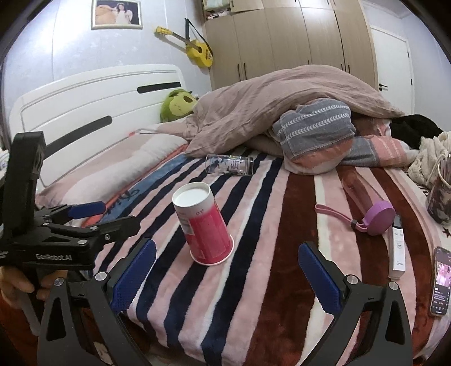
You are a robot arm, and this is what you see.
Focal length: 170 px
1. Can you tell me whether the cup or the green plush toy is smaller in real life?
the cup
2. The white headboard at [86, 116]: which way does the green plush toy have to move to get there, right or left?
left
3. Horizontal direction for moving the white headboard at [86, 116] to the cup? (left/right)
right
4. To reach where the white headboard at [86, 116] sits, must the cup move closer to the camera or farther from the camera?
farther
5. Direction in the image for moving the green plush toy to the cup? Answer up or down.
down
